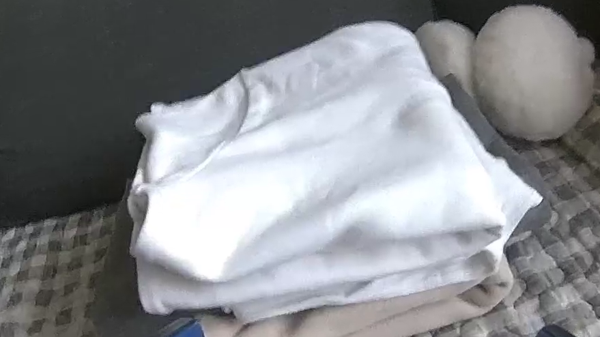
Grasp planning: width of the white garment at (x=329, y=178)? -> 16.9 cm.
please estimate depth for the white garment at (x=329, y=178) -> 23.5 cm.
